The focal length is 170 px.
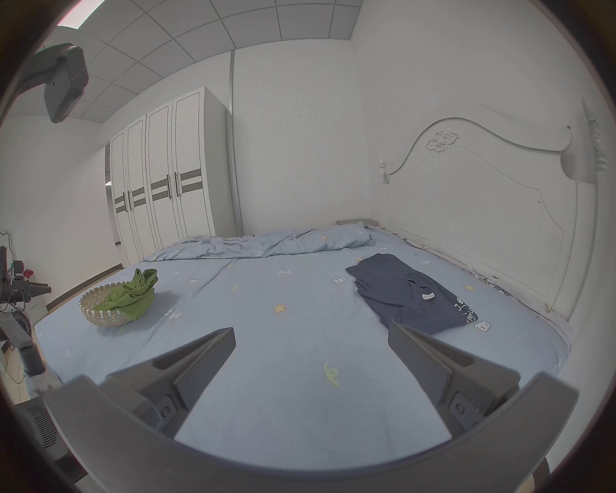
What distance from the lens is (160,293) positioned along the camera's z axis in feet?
1.702

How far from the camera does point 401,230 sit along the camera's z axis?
1064 mm

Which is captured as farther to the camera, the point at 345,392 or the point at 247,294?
the point at 247,294

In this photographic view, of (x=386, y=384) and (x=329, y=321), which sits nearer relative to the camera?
(x=386, y=384)

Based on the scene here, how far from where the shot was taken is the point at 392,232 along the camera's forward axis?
1.098 metres

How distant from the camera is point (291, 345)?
1.042 ft

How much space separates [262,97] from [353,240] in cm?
199.8

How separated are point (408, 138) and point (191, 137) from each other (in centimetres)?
180.5

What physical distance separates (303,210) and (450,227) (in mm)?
1521

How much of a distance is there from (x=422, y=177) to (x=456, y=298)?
731mm

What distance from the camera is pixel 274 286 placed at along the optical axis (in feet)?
1.864

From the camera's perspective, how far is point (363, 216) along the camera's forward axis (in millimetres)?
1936

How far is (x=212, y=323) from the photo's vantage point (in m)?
0.386

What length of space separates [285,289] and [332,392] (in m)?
0.363

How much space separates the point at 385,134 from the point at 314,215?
1.129m

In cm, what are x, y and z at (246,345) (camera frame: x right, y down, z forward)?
(-13.2, 21.4, 31.7)

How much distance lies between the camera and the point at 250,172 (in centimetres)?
179.2

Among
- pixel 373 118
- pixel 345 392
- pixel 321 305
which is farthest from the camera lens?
pixel 373 118

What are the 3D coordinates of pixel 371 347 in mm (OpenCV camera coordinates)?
(131, 202, 290)

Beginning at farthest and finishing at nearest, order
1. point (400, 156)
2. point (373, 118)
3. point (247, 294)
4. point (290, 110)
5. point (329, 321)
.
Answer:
point (290, 110) → point (373, 118) → point (400, 156) → point (247, 294) → point (329, 321)

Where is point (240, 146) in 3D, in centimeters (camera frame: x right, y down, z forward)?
(-78.3, -119.1, 169.7)

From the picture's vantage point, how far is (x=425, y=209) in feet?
2.595

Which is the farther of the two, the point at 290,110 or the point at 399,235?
the point at 290,110
